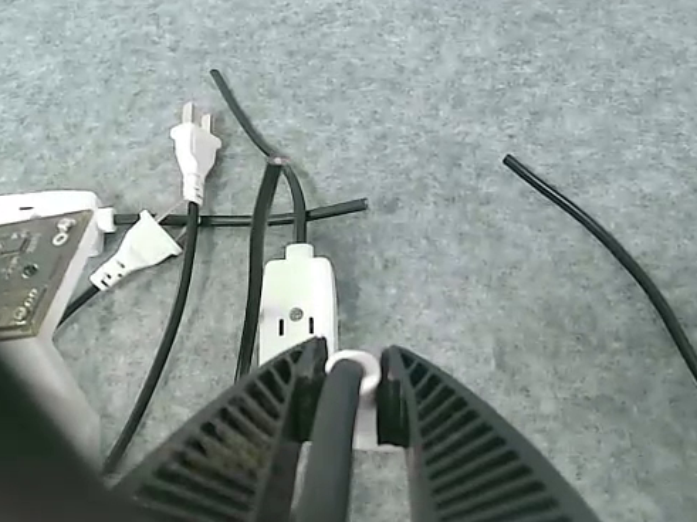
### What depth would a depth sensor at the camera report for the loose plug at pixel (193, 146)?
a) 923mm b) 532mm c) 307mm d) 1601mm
c

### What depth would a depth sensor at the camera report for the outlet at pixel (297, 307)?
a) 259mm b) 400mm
a

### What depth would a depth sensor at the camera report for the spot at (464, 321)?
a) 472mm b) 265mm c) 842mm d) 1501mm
b

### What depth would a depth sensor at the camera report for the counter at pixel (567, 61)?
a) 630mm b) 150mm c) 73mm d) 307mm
d

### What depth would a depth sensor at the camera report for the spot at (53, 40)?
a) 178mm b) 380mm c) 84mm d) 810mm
b

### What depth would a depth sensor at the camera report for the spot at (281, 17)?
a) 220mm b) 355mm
b

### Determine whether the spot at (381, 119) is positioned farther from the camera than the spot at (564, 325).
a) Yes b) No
a

